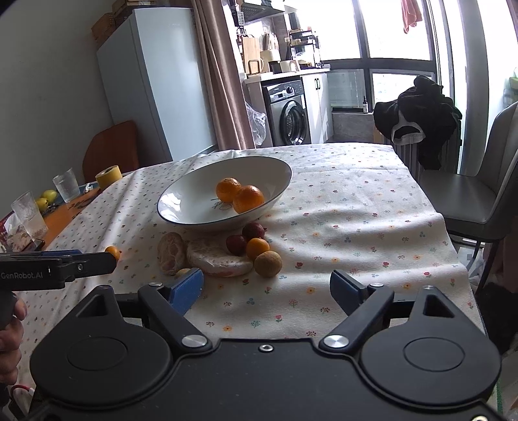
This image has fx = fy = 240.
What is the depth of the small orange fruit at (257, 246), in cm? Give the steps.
Physical span ~ 2.5 cm
Edges: (247, 256), (265, 240)
Span in the image = sqrt((265 - 247)**2 + (256 - 240)**2) = 24 px
Depth = focal length * physical span / span in the image = 240 * 2.5 / 24 = 25.0 cm
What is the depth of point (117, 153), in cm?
108.3
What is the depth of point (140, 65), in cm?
85.9
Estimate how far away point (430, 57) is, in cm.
165.7
